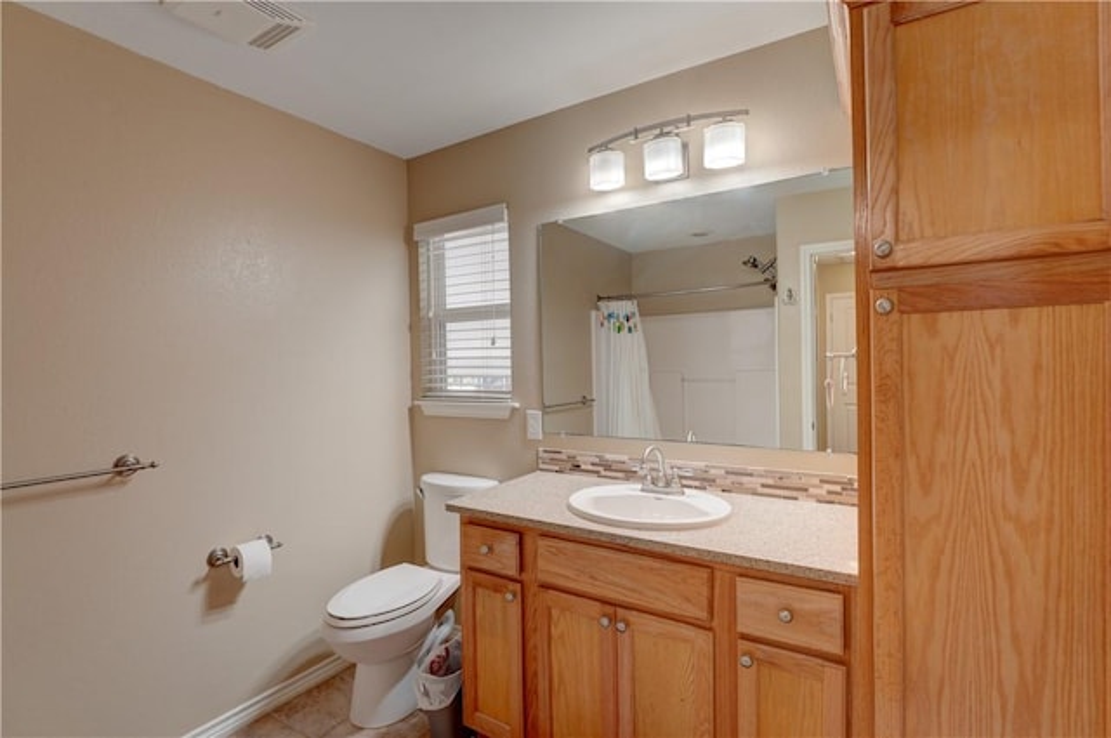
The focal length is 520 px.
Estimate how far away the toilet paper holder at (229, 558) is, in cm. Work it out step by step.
Edge pixels: (206, 563), (282, 543)
Real span ~ 28.8 cm
Span in pixels = sqrt((282 - 206)**2 + (563 - 543)**2) = 79 px
Distance = focal length * real span / span in pixels = 520 * 28.8 / 79 = 189.6 cm
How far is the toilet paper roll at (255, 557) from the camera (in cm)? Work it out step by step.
Edge pixels: (252, 539), (252, 581)
Real span ~ 15.2 cm
Span in pixels = 581 - 539 = 42 px
Distance = focal length * real span / span in pixels = 520 * 15.2 / 42 = 188.2 cm
